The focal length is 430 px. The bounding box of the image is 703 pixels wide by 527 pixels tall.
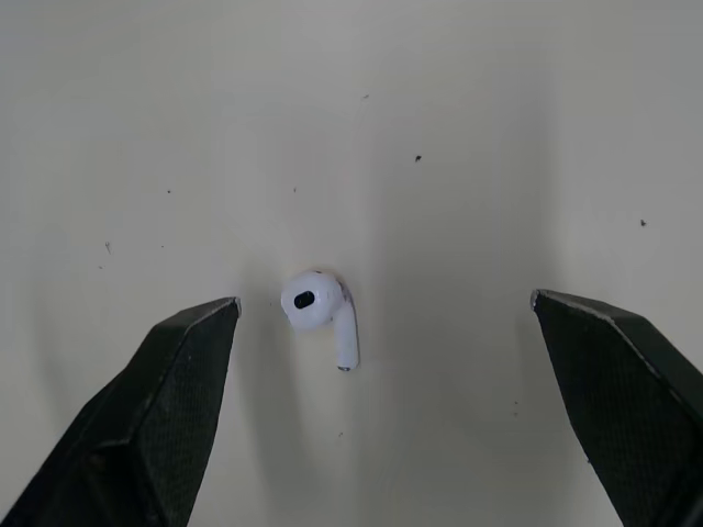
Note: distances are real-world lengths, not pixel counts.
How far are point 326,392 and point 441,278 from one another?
0.047 m

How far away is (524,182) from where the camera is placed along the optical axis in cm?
10.9

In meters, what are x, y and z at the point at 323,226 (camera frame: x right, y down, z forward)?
(-0.008, -0.011, 0.118)

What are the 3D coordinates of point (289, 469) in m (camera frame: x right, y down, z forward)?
(-0.020, 0.062, 0.130)

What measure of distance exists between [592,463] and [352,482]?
0.238ft

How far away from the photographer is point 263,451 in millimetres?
130

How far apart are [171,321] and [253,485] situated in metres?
0.078

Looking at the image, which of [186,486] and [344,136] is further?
[344,136]

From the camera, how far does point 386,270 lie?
116mm

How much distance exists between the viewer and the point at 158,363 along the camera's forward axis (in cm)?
6.6

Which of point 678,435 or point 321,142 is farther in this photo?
point 321,142

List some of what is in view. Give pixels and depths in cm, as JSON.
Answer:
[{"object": "loose bud", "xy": [317, 309], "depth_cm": 11.3}]

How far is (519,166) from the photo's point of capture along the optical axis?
109mm

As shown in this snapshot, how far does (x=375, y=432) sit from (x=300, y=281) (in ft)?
0.164

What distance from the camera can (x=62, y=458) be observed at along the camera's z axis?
56 millimetres

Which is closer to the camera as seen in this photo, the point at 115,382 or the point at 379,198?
the point at 115,382

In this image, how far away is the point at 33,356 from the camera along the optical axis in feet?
0.451

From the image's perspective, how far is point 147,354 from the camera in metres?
0.070
